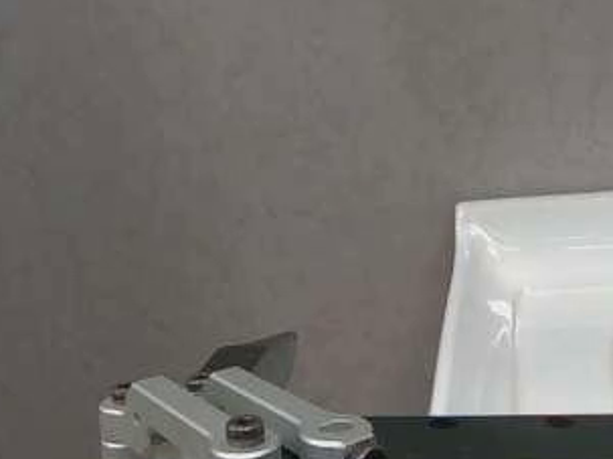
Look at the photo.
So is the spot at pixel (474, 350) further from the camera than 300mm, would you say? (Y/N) Y
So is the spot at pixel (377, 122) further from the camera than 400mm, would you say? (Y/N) Y
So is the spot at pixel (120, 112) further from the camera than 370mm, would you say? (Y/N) Y
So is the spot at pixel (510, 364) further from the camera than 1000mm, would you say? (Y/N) N
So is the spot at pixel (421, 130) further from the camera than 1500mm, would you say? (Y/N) N
